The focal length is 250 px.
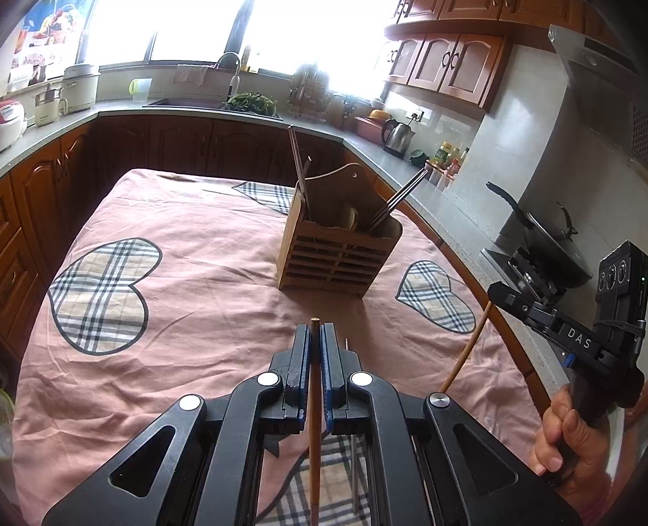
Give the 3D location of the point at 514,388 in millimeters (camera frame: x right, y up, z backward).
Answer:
(358, -229, -329)

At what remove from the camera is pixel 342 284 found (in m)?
0.379

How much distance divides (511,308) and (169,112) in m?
1.426

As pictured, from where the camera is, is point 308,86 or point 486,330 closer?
point 486,330

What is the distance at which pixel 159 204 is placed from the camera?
406mm

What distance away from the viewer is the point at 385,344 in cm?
34.2

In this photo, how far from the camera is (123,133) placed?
0.884 meters

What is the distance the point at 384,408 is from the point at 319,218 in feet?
1.017

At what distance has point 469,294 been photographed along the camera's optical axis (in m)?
0.525

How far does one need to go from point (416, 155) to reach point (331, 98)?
27.26 inches

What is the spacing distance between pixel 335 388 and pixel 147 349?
24.0 centimetres

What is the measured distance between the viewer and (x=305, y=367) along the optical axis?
8.7 centimetres

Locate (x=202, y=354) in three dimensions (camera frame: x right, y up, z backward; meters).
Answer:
(-0.129, -0.098, -0.237)

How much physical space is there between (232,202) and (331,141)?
99.8 centimetres

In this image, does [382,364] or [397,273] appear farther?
[397,273]

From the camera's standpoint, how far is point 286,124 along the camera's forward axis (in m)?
1.173

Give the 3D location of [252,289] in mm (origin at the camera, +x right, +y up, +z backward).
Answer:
(-98, -37, -337)

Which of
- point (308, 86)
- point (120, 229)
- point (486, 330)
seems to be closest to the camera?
point (120, 229)

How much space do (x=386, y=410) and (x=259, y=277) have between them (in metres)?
0.317

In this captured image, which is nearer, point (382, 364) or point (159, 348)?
point (159, 348)

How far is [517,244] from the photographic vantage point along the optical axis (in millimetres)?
806

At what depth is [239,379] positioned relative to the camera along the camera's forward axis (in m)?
0.232

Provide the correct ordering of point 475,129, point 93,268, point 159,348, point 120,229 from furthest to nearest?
point 475,129, point 120,229, point 93,268, point 159,348
